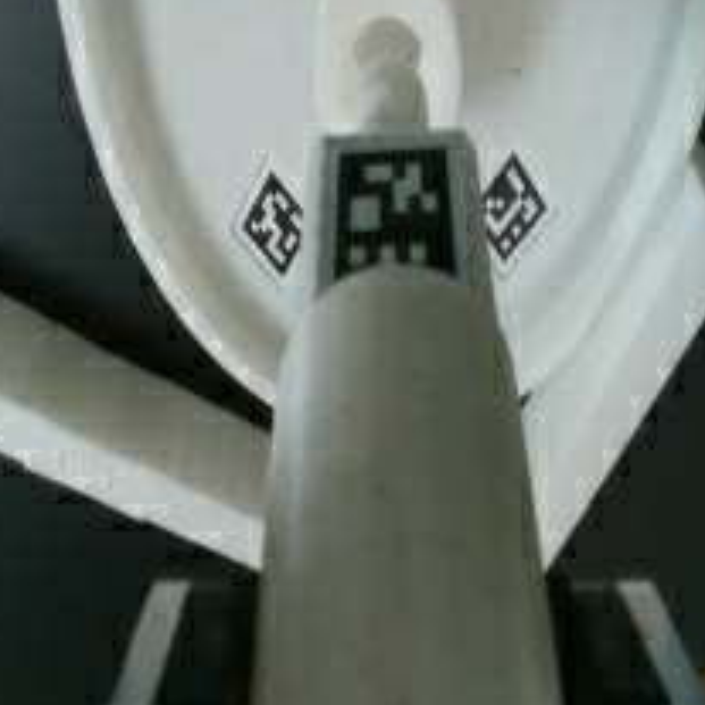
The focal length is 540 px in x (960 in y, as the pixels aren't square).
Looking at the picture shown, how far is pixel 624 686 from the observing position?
0.070 meters

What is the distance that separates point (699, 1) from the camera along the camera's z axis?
165 mm

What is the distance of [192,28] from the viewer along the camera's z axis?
183 millimetres

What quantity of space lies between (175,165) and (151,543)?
0.146 meters

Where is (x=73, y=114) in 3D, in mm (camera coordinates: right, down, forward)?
(-103, -50, 200)

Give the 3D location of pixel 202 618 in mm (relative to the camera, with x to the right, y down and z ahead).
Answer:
(-21, 21, 77)

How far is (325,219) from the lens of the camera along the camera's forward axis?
0.095m

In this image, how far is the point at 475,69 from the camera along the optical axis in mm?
184

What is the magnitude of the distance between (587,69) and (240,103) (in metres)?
0.121

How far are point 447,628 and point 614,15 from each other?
153mm

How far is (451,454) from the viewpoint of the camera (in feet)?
0.248

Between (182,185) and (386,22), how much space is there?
3.68 inches

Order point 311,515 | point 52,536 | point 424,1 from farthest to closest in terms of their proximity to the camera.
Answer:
point 52,536, point 424,1, point 311,515

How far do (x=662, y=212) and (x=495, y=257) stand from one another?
0.058m

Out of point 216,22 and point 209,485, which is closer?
point 216,22

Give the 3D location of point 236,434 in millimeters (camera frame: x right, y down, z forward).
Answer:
(-54, 22, 255)

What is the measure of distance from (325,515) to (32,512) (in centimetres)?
27.9

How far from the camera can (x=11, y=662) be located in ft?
1.161

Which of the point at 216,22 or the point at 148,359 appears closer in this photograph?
the point at 216,22

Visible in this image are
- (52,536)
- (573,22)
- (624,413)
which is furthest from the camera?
(52,536)

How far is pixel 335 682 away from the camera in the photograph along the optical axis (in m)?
0.065

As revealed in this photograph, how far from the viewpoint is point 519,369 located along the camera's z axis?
22.8 cm

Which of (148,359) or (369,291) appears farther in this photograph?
(148,359)
